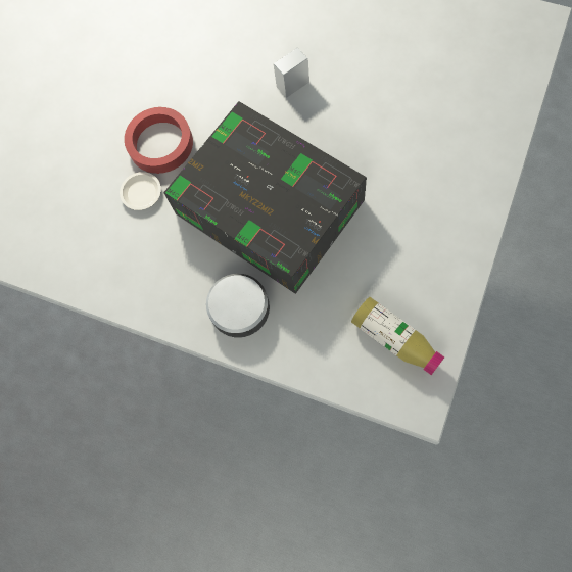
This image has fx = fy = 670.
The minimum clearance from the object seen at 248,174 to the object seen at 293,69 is 7.8 centimeters.
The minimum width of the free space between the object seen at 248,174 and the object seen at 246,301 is 2.0 centimeters.
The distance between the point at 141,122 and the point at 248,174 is 22.1 centimeters.
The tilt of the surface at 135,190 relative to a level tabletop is 1 degree.
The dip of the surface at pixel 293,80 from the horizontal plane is 90 degrees.
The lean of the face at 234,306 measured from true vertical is 90 degrees.
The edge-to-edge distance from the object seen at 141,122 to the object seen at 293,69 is 15.1 centimeters.
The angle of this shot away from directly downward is 18 degrees.
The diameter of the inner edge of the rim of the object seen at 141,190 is 5.4 centimeters.
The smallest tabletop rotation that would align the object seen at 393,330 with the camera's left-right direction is 39 degrees.
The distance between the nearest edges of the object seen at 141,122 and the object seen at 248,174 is 4.4 centimeters.
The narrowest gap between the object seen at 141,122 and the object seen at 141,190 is 0.6 centimeters.
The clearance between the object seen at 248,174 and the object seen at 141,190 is 3.3 centimeters.
